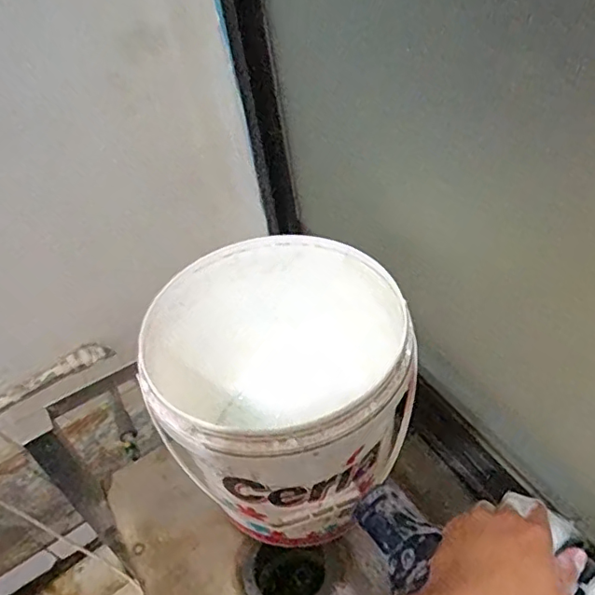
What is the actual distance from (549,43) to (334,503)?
73.9cm

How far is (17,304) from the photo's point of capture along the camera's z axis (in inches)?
40.90

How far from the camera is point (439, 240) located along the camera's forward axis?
3.235 ft

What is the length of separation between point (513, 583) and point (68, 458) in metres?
1.10

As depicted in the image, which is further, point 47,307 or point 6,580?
point 6,580

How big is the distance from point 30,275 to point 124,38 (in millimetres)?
488

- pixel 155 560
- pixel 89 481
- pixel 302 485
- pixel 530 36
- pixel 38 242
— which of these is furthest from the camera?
pixel 89 481

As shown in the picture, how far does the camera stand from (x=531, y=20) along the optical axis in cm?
80.6

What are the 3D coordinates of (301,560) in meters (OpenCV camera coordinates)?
(0.006, 0.384, 0.791)

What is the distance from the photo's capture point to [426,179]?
94.2cm

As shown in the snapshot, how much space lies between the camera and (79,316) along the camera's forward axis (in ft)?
3.72

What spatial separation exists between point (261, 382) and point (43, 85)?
0.55 metres

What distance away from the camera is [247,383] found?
0.87m

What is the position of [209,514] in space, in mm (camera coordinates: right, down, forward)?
(-126, 310, 772)

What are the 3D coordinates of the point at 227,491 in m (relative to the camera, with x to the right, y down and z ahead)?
(-0.082, 0.226, 0.630)

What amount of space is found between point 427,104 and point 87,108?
55.8 cm

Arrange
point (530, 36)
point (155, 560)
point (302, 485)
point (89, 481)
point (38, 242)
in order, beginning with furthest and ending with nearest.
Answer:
point (89, 481)
point (38, 242)
point (530, 36)
point (155, 560)
point (302, 485)

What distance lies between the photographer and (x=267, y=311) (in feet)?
2.62

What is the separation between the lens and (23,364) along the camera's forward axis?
107.9 centimetres

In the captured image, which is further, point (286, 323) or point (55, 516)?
point (55, 516)

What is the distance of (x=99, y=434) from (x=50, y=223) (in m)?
0.51

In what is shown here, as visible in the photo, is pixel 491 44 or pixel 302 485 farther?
pixel 491 44

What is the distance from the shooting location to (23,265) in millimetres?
1042
